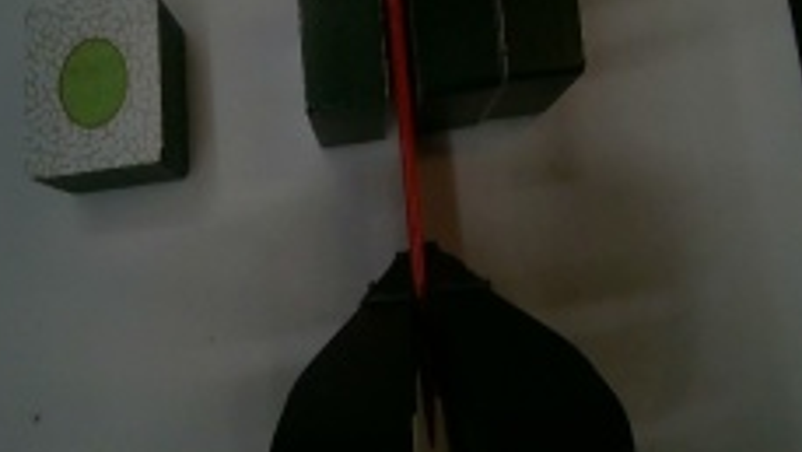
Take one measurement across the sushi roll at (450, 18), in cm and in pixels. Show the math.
Real size ≈ 1.9 cm
Edges: (413, 22), (496, 15)
Size in pixels = sqrt((496 - 413)^2 + (22 - 15)^2) = 83 px
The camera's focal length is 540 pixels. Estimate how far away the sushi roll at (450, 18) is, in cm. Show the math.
Depth = focal length * real size / size in pixels = 540 * 1.9 / 83 = 12.4 cm
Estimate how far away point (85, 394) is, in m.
0.150
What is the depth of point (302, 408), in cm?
8.0
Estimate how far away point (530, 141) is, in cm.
15.7
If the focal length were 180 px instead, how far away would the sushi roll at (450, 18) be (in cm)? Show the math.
Depth = focal length * real size / size in pixels = 180 * 1.9 / 83 = 4.1 cm
